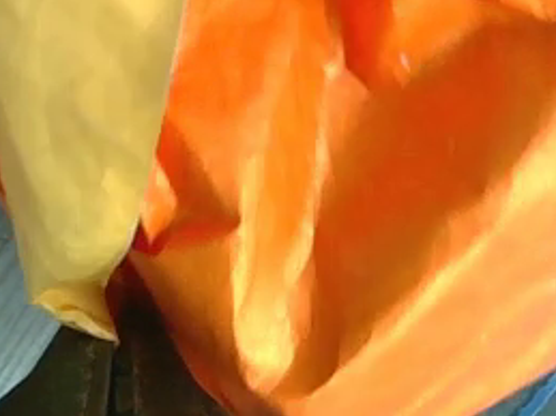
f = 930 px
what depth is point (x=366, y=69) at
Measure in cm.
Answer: 11.9 centimeters
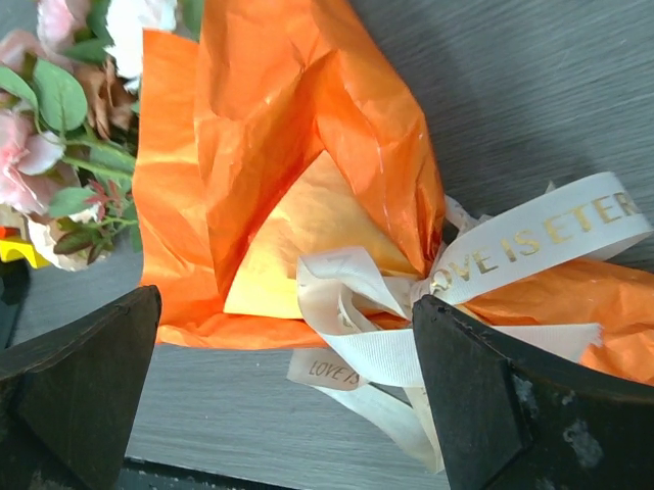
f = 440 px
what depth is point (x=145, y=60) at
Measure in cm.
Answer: 20.0 centimeters
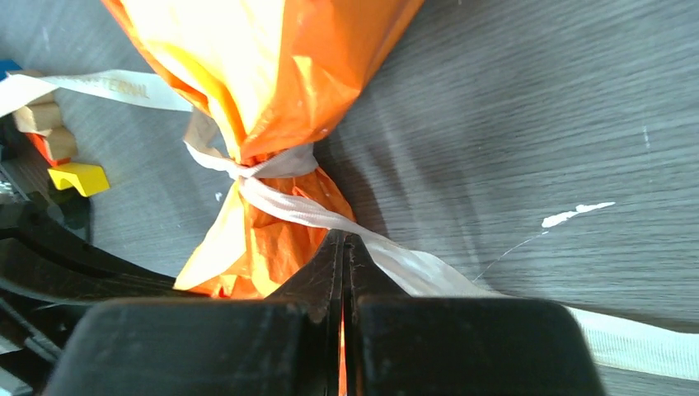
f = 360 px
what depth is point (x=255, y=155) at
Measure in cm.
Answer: 15.3 centimeters
